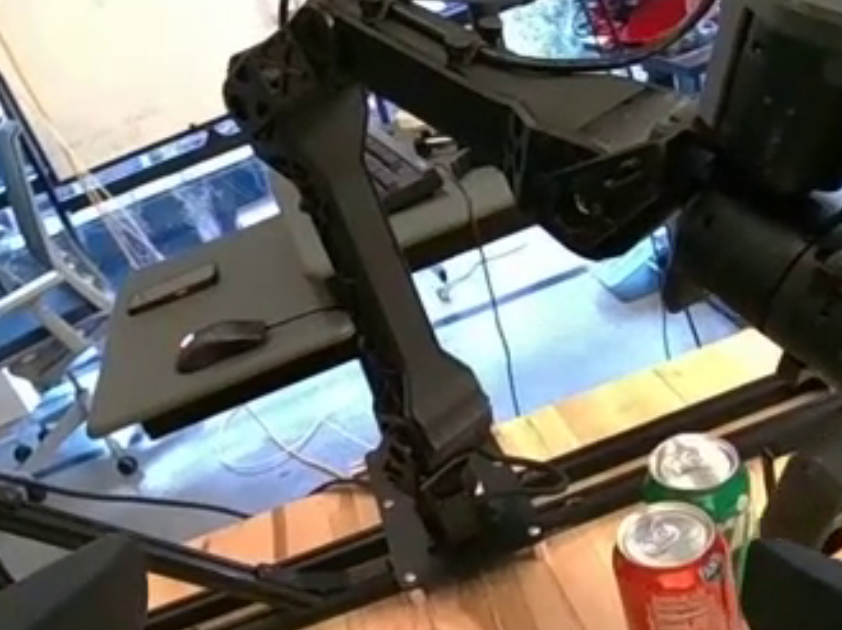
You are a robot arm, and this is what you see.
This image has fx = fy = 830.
<question>Give the distance from the end effector fingertips to the red can at pixel x=669, y=557. I need it in inches. Leave out the unit.</question>
<answer>15.1</answer>
